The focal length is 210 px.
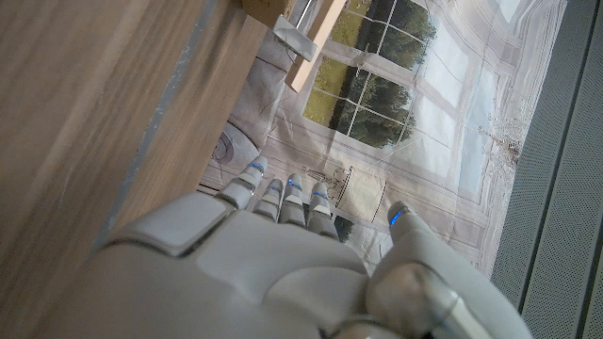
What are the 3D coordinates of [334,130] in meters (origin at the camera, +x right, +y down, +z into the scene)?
(0.074, -0.108, 0.523)

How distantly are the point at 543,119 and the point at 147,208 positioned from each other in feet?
6.57

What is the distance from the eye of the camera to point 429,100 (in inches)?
21.14

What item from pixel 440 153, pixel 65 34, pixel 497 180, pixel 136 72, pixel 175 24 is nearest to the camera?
pixel 65 34

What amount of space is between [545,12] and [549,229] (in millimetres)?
966

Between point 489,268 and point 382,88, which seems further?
point 489,268

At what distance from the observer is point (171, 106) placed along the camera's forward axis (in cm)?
23.7

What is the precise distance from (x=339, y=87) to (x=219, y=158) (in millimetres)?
335

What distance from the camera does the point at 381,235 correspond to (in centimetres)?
57.1

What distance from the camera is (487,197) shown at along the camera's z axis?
60.7 centimetres

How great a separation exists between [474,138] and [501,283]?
1.06m

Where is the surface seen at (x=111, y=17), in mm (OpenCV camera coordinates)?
(-121, -92, 131)

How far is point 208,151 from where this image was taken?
436 mm

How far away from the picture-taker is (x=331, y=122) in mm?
523

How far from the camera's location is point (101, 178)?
17.6 centimetres

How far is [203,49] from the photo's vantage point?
25.4 cm

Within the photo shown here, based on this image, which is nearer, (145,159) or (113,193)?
(113,193)

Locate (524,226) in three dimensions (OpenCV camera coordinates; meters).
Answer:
(1.233, 0.258, 1.179)

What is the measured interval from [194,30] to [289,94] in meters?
0.31

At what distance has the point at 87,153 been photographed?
0.15 meters

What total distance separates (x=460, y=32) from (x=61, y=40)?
797mm

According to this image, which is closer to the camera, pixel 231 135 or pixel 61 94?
pixel 61 94

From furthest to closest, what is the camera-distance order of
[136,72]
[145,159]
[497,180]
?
1. [497,180]
2. [145,159]
3. [136,72]
